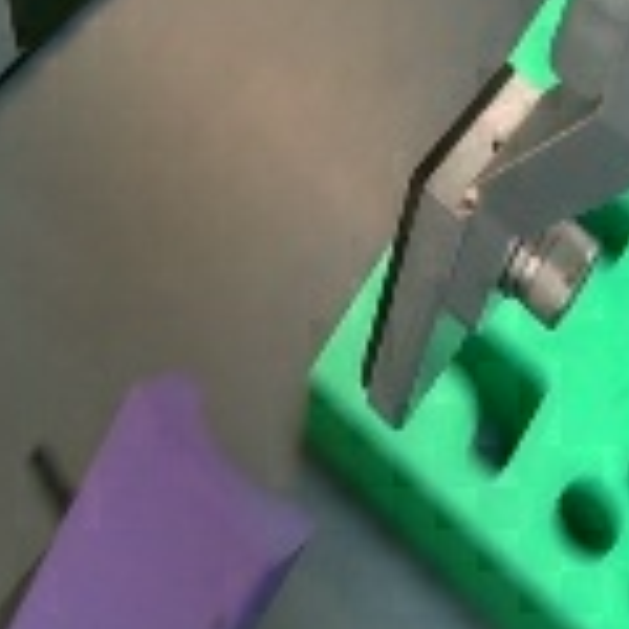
Q: quick check: the spot at x=117, y=621 or the spot at x=421, y=65 closer to cam? Format: JSON
A: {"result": "spot at x=117, y=621"}
Q: Can you estimate how far the spot at x=123, y=390 is from the spot at x=290, y=18? (Unit: centimetres) Format: JSON
A: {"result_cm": 18.5}
Q: Which of the spot at x=70, y=589 and the spot at x=186, y=264 is at the front, depth-wise? Format: JSON
A: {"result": "spot at x=70, y=589"}
